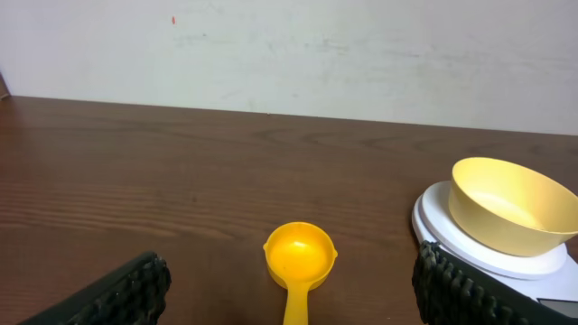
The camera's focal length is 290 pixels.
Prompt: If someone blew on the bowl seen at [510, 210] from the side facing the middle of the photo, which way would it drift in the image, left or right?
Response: right

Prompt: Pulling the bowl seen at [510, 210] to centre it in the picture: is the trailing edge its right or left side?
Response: right

